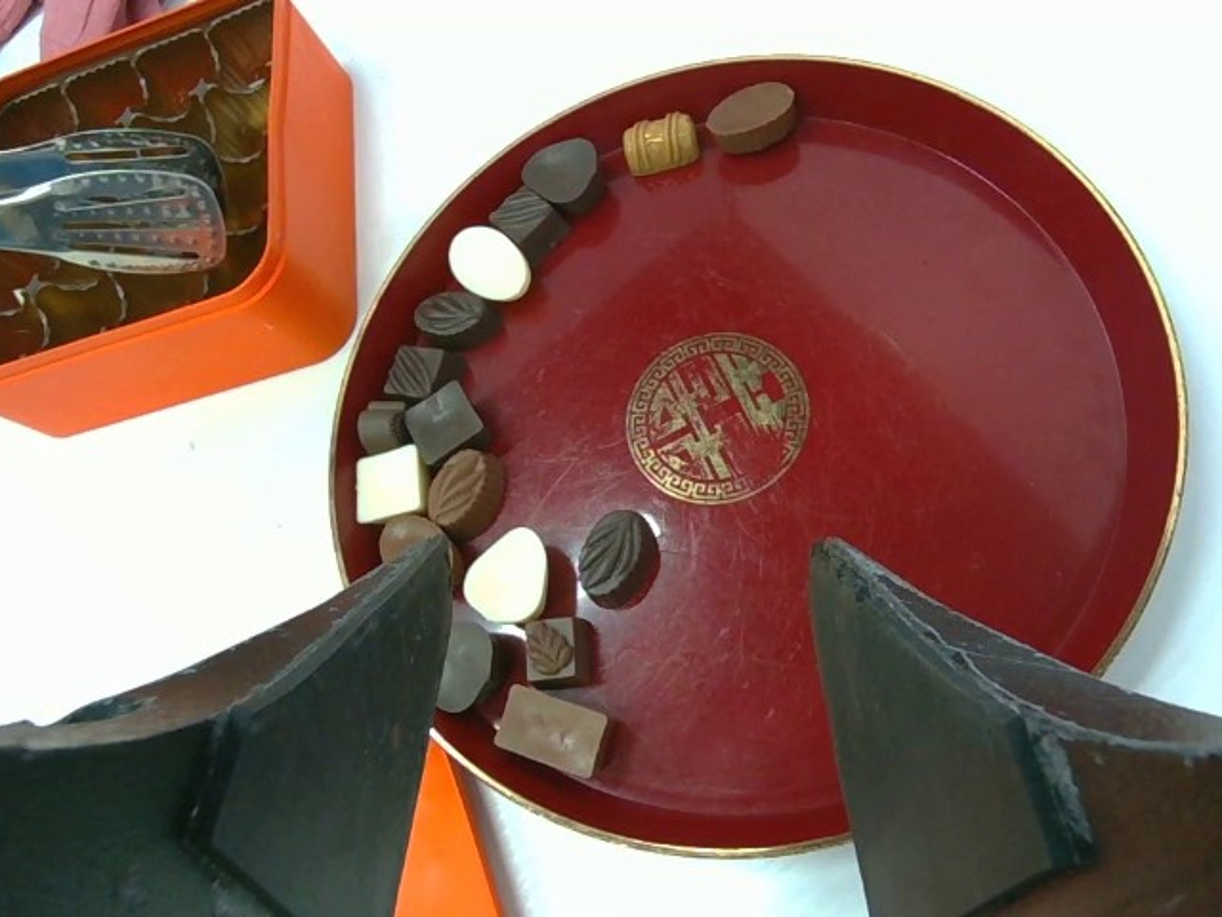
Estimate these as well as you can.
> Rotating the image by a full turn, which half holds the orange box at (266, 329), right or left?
Left
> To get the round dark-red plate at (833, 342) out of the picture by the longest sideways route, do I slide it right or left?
Left
